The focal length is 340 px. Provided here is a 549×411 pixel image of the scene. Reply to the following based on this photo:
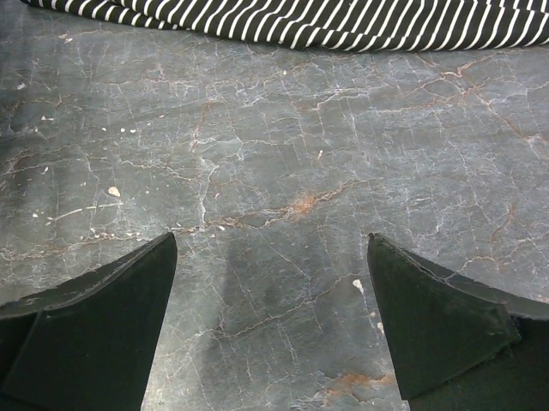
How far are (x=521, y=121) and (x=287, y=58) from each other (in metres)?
0.167

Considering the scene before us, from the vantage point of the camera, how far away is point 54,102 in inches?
9.51

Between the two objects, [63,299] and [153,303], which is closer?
[63,299]

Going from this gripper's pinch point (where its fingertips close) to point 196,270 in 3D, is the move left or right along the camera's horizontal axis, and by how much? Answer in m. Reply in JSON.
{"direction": "left", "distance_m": 0.043}

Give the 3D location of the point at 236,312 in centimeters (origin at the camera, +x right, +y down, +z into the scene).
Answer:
(-2.1, 5.9, 18.4)

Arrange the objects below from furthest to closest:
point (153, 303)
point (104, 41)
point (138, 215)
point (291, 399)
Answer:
point (104, 41) > point (138, 215) > point (291, 399) > point (153, 303)

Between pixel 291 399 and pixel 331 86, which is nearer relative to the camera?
pixel 291 399

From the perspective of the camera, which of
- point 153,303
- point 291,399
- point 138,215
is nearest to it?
point 153,303

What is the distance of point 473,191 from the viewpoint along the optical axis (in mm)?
205

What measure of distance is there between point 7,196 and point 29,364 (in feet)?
0.670

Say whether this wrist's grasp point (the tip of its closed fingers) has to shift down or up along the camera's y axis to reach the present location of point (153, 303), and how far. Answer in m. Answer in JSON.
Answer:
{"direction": "down", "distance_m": 0.018}

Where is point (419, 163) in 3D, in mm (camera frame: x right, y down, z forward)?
(93, -28, 213)

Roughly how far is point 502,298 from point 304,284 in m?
0.118

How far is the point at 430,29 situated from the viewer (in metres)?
0.243

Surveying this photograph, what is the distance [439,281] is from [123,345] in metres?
0.092

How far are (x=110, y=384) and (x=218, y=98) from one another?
0.637 feet

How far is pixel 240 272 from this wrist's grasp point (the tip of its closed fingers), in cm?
5.1

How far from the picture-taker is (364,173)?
8.34 inches

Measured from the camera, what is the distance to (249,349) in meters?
0.177

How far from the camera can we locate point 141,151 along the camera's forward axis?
22.4 cm

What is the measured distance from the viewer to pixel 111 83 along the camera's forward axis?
24.6cm

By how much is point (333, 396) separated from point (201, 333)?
0.248 feet

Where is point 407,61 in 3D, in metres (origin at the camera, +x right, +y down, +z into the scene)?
(0.098, -0.107, 0.243)

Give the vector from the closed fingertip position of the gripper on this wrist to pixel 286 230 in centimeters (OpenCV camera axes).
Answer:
(0.9, -0.2, 5.1)

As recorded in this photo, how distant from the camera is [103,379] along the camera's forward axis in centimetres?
8.6

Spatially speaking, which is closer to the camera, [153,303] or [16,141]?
[153,303]

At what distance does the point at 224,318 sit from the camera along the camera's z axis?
0.183 meters
